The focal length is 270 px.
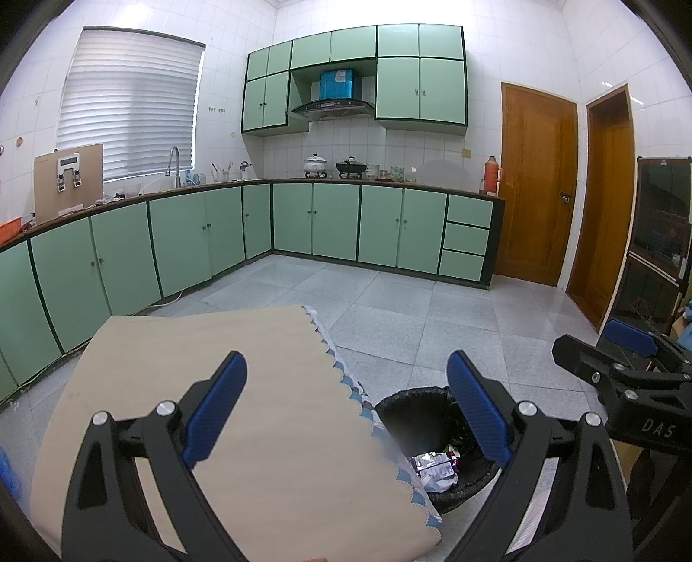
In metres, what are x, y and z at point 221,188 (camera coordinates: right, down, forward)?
(-1.027, -0.777, 1.887)

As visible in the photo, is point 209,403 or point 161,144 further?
point 161,144

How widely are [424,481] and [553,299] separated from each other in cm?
231.2

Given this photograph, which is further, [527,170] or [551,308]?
[527,170]

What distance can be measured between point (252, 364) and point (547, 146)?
3068 millimetres

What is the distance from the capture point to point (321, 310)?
5.460ft

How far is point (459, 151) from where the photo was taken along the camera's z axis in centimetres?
225.8

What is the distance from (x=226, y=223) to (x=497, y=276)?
8.572ft

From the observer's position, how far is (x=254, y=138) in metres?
2.73

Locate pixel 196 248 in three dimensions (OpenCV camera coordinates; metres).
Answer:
(-1.148, -0.274, 1.770)

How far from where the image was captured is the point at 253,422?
1.024 ft

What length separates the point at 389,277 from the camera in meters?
2.26

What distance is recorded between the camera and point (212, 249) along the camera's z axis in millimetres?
1932

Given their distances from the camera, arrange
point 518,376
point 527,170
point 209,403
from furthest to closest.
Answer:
point 527,170, point 518,376, point 209,403

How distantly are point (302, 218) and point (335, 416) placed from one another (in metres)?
2.35

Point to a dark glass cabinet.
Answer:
[662, 242]

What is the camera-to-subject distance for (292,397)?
0.36 meters

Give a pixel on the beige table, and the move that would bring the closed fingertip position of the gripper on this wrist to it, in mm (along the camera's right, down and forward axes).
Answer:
(288, 418), offset (-82, 149, 196)

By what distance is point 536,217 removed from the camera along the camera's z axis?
2.20 m

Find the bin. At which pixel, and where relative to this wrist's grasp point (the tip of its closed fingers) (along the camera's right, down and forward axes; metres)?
(426, 422), offset (0.212, 0.338, 0.501)
